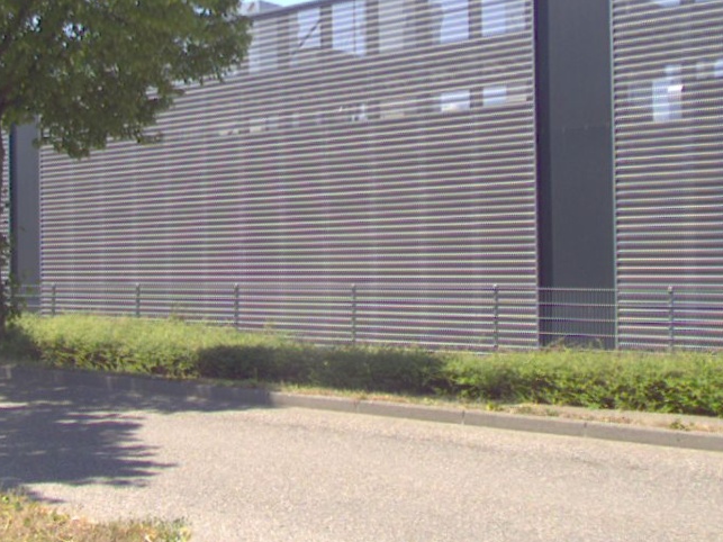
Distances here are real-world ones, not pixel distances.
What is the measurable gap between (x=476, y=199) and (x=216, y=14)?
10.8 m

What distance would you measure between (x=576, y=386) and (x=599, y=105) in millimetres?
9551

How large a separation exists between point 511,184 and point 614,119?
2359 millimetres

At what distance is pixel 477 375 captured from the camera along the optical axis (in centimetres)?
1410

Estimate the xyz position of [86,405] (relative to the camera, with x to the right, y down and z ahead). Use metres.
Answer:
(-2.53, 1.20, 10.04)

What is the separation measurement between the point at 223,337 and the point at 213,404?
7.89 meters

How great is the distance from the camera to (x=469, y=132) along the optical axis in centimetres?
2315

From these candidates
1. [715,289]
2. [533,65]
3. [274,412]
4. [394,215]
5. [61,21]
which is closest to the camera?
[274,412]

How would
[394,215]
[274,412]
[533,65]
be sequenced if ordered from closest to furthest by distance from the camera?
[274,412]
[533,65]
[394,215]

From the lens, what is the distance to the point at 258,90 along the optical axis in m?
26.4

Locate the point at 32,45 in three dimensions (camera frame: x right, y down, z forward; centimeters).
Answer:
(-401, -267, 1319)

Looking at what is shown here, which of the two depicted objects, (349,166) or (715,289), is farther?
(349,166)

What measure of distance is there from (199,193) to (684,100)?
38.4 ft

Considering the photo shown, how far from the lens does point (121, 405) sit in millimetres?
9979

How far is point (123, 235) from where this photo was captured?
28991 millimetres

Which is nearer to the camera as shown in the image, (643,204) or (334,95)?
(643,204)

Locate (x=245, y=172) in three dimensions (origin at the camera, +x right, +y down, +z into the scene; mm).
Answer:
(-2810, -2282, 26621)

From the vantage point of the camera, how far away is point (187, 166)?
27.6 m

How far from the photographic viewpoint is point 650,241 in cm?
2109

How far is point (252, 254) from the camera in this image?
2649cm

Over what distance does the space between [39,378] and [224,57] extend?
5.11 m

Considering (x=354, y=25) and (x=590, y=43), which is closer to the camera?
(x=590, y=43)

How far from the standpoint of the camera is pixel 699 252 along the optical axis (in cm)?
2065
